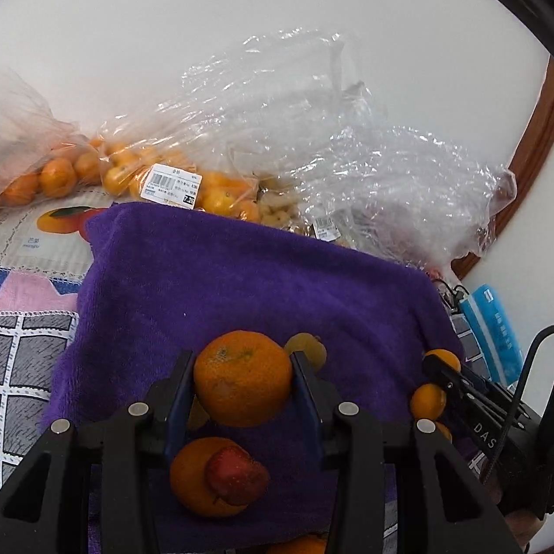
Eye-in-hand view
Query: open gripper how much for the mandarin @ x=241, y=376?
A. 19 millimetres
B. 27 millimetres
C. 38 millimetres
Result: C
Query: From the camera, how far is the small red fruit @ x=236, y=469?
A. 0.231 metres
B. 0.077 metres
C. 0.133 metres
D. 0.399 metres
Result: B
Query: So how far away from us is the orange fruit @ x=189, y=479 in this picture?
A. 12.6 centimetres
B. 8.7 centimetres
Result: B
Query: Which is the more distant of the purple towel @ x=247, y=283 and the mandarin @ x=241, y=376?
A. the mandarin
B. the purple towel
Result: B
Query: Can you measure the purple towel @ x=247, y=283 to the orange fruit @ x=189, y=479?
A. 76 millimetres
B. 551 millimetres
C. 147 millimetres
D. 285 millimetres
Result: C
